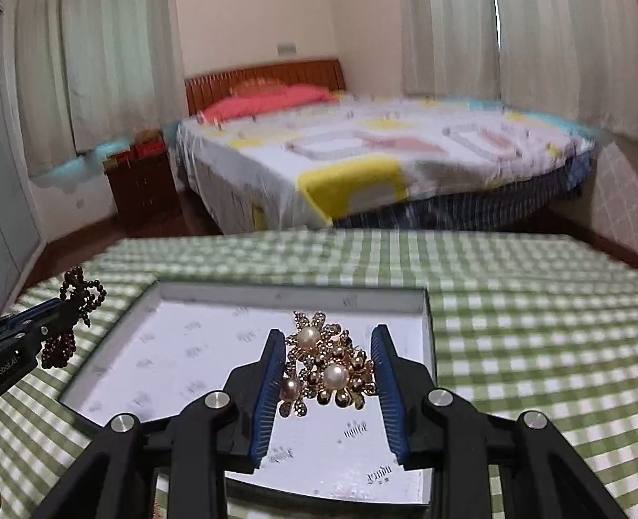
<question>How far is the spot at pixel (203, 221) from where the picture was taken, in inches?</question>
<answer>77.0in</answer>
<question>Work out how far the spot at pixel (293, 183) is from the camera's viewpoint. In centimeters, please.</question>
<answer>54.6cm</answer>
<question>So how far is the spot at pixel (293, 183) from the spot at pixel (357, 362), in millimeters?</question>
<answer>461mm</answer>
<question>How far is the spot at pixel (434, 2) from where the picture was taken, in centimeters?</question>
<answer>135.3cm</answer>
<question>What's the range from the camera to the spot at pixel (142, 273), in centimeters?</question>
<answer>45.4cm</answer>
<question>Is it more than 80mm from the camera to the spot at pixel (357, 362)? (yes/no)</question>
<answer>yes</answer>
